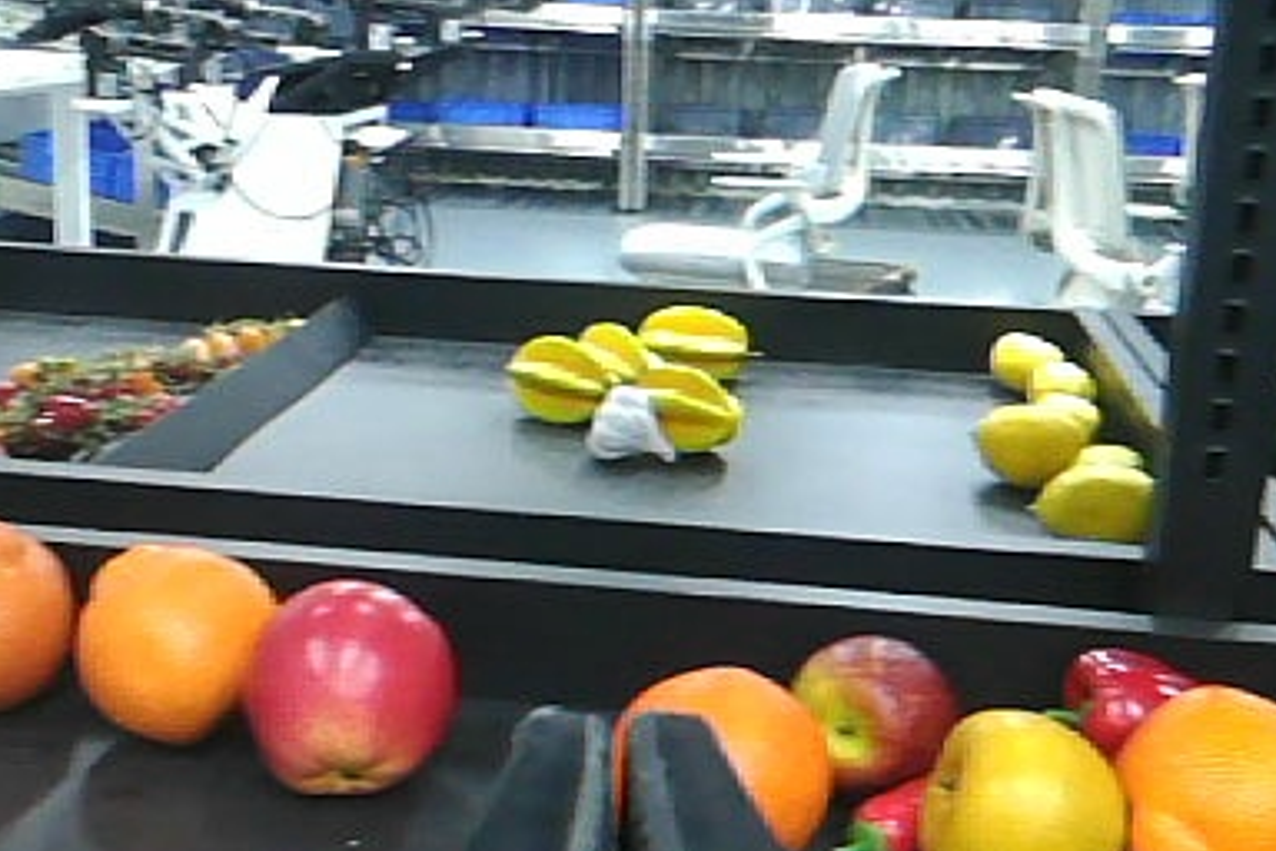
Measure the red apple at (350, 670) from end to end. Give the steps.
Actual size ≈ 9.7 cm
Opposite edges: (350, 580), (350, 792)
Apparent size = 792 − 580 = 212 px
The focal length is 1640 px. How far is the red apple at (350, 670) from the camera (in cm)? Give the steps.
Distance from the camera = focal length × actual size ÷ apparent size = 1640 × 9.7 ÷ 212 = 75.0 cm
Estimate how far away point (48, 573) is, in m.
0.837
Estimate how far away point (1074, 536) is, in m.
1.116
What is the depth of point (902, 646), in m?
0.786
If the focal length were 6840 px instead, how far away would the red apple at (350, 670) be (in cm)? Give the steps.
Distance from the camera = focal length × actual size ÷ apparent size = 6840 × 9.7 ÷ 212 = 313.0 cm
